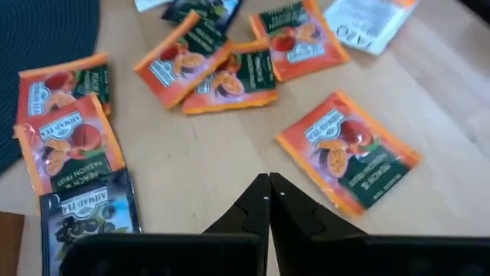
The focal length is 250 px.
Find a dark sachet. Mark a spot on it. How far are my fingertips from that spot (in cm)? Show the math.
Where the fingertips would meet: at (270, 184), depth ≈ 11.0 cm
Dark sachet: at (90, 209), depth ≈ 16.8 cm
Forward = object depth - fingertip depth = 16.8 - 11.0 = 5.8 cm
Right of the fingertips ≈ -11.7 cm
Down from the fingertips ≈ 2.8 cm
Distance = √(forward² + right² + down²) = √(5.8² + (-11.7)² + 2.8²) = 13.4 cm
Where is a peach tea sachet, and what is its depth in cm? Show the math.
Position in the image: (72, 153)
Edge pixels: (26, 163), (111, 129)
Size in the image = √((111 - 26)² + (163 - 129)²) = 92 px
True size ≈ 6.7 cm
Depth = focal length × true size / size in the image = 250 × 6.7 / 92 = 18.2 cm
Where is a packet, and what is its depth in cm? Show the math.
Position in the image: (353, 157)
Edge pixels: (313, 110), (387, 190)
Size in the image = √((387 - 313)² + (190 - 110)²) = 109 px
True size ≈ 7.3 cm
Depth = focal length × true size / size in the image = 250 × 7.3 / 109 = 16.7 cm
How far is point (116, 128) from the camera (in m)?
0.199
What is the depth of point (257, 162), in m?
0.179
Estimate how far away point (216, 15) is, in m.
0.234
